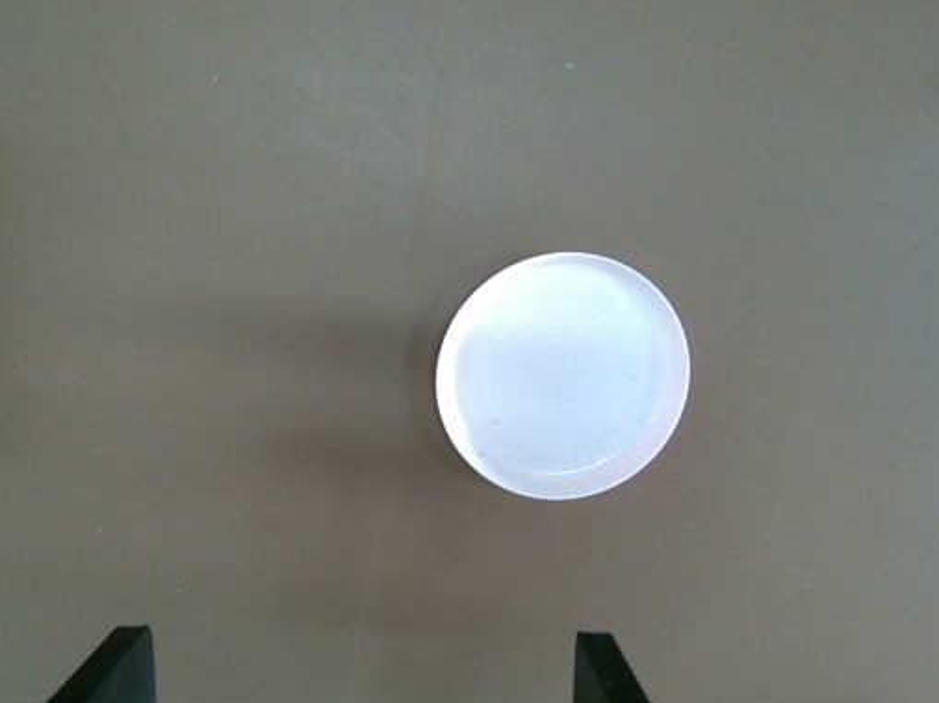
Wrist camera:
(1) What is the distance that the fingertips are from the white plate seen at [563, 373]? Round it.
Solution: about 0.40 m
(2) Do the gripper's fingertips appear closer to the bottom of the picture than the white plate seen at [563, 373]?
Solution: yes
